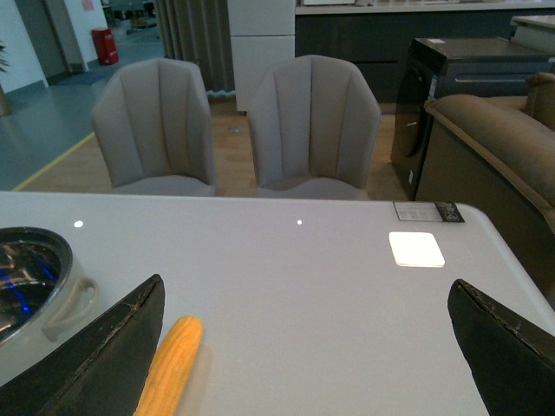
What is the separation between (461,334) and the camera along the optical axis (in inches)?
3.71

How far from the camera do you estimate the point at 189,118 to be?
1.217 metres

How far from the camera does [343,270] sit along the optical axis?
0.612 meters

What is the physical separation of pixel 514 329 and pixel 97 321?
0.094 m

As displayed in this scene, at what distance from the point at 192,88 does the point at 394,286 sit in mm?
937

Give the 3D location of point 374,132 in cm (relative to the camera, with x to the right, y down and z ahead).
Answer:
(30.9, -25.7, 110.5)

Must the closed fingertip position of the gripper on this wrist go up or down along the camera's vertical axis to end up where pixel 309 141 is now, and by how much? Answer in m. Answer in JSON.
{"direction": "up", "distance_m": 0.274}

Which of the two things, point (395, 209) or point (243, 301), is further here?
point (395, 209)

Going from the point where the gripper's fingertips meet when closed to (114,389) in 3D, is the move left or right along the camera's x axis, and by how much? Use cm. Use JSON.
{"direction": "left", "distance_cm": 4.4}

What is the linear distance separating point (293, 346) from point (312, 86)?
0.897 meters

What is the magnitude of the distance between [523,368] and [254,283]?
20.69 inches

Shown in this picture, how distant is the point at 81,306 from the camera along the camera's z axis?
1.275 feet

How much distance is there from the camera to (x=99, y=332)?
7.4cm

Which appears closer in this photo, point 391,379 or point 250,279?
point 391,379

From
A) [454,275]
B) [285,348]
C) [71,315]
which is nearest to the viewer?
[71,315]

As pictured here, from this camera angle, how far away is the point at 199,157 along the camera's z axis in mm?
1293

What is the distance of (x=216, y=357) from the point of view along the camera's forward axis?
1.499ft

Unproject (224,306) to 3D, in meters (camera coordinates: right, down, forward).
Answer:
(-0.083, 0.147, 0.537)

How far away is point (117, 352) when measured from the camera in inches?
2.95

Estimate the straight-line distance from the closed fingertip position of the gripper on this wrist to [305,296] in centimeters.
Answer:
47.4

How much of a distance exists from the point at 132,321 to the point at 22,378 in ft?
0.073

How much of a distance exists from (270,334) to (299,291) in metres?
0.098

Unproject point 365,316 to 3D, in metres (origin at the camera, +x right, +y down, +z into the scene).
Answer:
(0.133, 0.159, 0.524)

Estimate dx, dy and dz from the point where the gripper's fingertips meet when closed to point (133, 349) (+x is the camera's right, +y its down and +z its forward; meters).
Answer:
(-0.042, 0.010, -0.019)

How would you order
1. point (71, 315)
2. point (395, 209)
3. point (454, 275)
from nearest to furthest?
point (71, 315)
point (454, 275)
point (395, 209)

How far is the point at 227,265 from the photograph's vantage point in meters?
0.624
